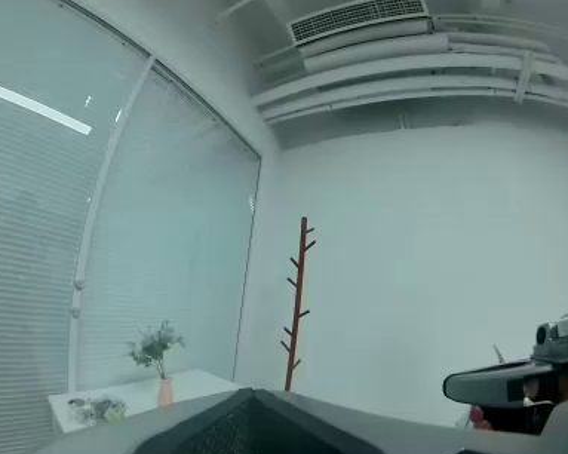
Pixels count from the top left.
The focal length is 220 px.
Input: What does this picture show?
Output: It shows a pale room with a reddish-brown coat rack against the wall, a white table with a vase of greenery by a glass partition, and exposed pipes overhead.
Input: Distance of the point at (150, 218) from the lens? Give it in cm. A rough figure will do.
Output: About 96 centimetres
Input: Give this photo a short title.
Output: Room corner with a coat rack
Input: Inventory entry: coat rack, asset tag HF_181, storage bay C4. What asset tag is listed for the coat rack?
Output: The coat rack's asset tag is HF_181.
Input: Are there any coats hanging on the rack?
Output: No, it's empty.
